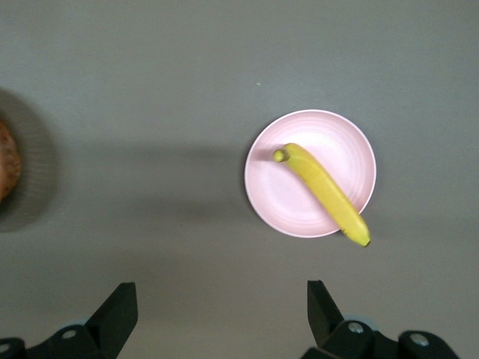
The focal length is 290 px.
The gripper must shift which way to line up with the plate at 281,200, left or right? right
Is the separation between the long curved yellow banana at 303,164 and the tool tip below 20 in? yes
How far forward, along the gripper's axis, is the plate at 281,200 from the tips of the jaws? about 0.301 m
